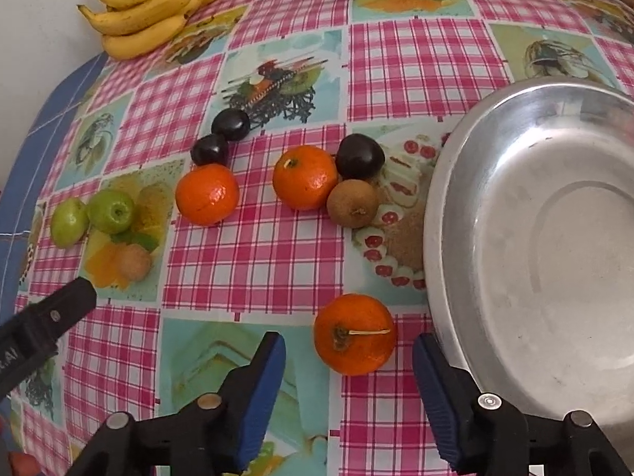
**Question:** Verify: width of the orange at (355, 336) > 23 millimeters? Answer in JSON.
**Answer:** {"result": true}

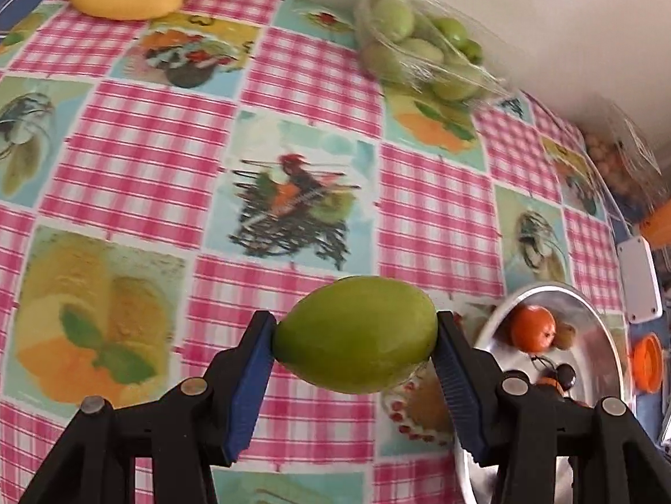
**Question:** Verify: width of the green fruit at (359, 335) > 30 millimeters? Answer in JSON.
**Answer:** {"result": true}

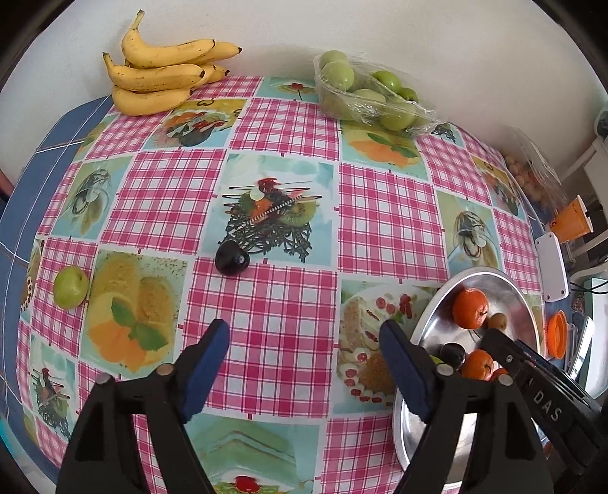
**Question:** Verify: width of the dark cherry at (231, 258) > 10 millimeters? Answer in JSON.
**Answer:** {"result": true}

